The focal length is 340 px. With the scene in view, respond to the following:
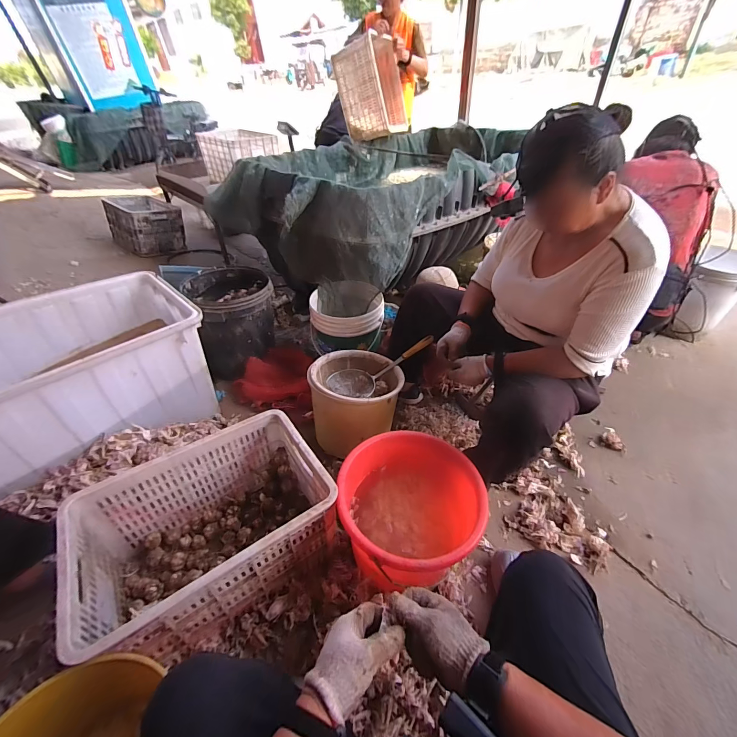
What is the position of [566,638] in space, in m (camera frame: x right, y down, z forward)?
(0.258, 0.353, 0.445)

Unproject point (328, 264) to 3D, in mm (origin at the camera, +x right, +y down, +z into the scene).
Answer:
(-177, -455, 1496)

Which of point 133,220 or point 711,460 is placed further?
point 133,220

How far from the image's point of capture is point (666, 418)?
1.387 m

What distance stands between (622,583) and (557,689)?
0.729 meters

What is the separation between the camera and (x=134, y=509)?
857 millimetres

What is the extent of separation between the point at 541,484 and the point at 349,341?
2.884ft

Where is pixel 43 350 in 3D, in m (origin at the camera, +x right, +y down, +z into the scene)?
(-1.134, -0.064, 1.191)

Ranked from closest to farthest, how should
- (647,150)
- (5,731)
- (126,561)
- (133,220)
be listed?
(5,731), (126,561), (647,150), (133,220)

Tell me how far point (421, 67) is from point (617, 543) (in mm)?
2782

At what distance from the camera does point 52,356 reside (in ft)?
3.973

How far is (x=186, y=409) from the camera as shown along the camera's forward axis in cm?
123.3

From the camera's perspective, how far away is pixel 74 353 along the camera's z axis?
1.264 meters

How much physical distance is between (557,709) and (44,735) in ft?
2.551

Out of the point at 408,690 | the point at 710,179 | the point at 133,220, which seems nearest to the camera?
the point at 408,690

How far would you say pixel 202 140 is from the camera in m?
2.289

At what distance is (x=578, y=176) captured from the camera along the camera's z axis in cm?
68.1

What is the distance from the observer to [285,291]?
6.963 feet

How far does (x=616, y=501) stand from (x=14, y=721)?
147.4cm

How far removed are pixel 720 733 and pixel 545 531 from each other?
18.38 inches

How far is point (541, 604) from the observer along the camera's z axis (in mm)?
475

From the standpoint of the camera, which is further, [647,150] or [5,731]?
[647,150]

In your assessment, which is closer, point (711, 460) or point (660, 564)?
point (660, 564)
